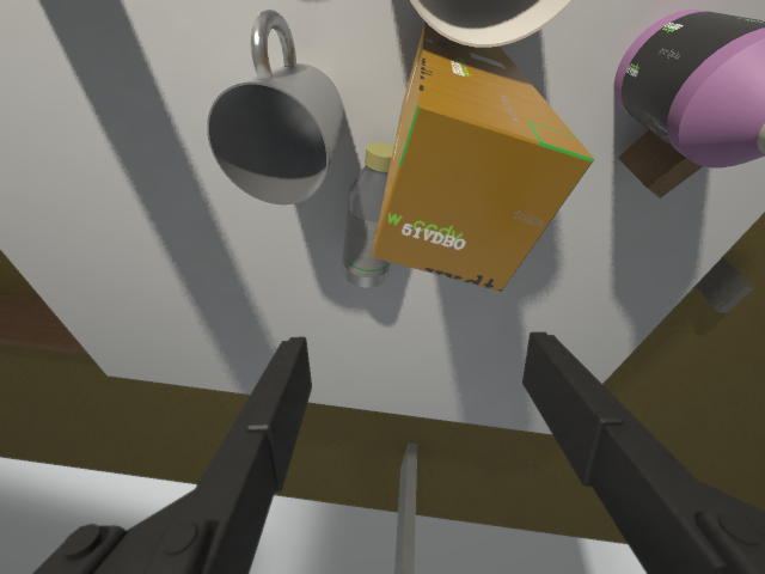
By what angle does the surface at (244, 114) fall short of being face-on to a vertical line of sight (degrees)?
86
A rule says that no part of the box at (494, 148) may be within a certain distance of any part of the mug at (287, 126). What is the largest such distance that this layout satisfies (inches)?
2
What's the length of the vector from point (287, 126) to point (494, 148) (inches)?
10
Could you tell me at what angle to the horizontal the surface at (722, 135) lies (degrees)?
52
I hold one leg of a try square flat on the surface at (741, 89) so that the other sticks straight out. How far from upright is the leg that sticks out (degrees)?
52
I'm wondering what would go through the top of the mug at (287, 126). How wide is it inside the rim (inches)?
3
